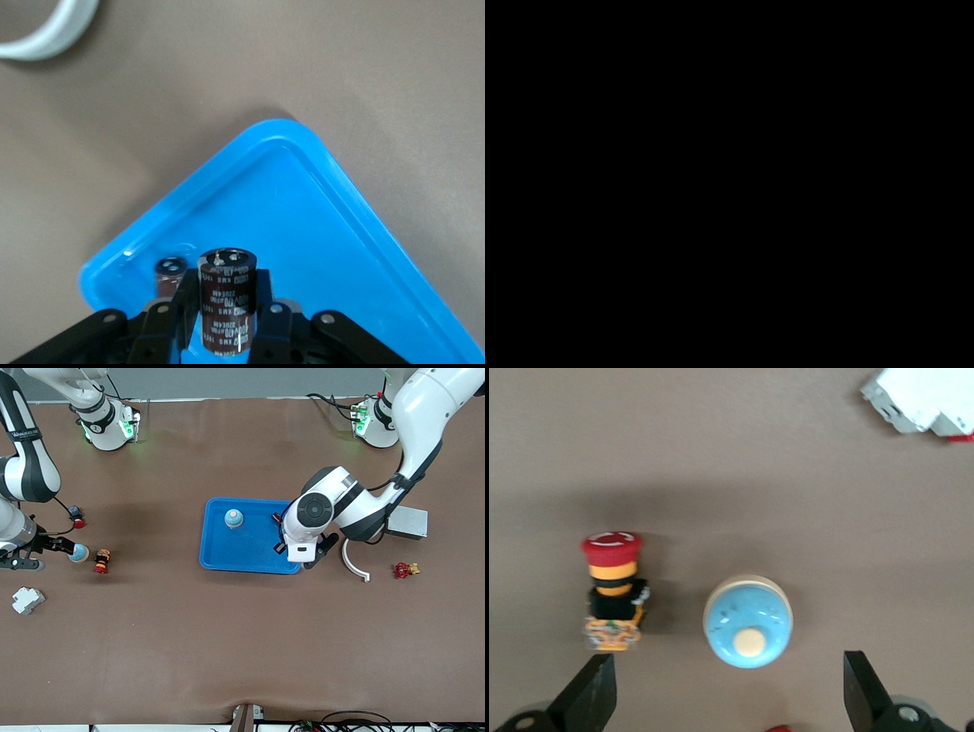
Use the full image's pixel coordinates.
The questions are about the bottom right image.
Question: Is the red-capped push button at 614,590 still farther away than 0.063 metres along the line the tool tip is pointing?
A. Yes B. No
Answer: A

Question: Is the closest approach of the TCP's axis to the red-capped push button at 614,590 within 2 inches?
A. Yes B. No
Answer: B

